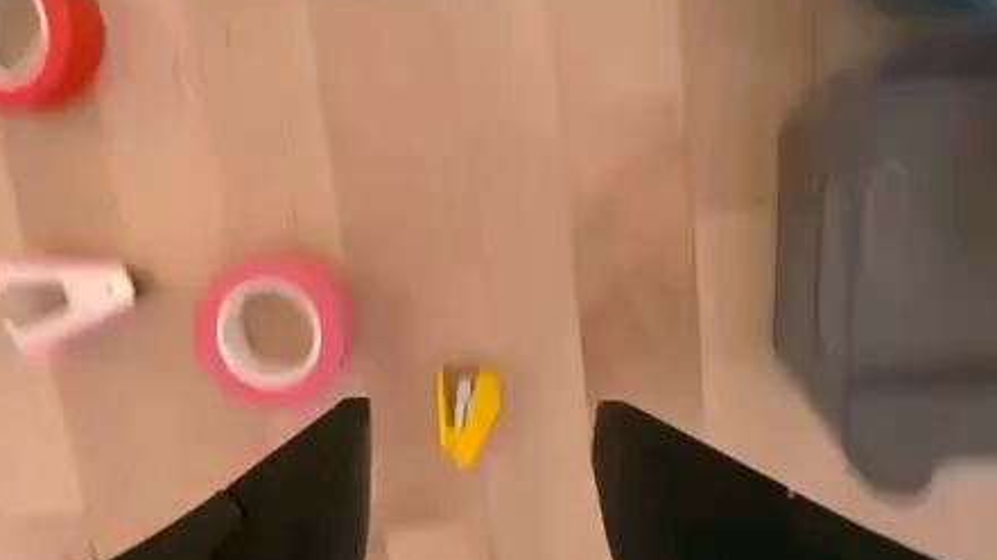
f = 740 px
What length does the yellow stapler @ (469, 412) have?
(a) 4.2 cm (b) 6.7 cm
(a) 4.2 cm
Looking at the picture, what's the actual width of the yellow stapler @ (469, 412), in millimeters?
26 mm
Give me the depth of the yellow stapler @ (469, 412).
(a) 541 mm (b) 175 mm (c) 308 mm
(c) 308 mm
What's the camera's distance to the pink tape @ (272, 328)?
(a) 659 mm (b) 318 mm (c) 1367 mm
(b) 318 mm
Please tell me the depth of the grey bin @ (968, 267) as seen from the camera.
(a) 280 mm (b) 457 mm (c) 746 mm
(a) 280 mm
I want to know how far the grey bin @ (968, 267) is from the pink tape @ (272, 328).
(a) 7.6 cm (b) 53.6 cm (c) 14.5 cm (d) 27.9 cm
(d) 27.9 cm
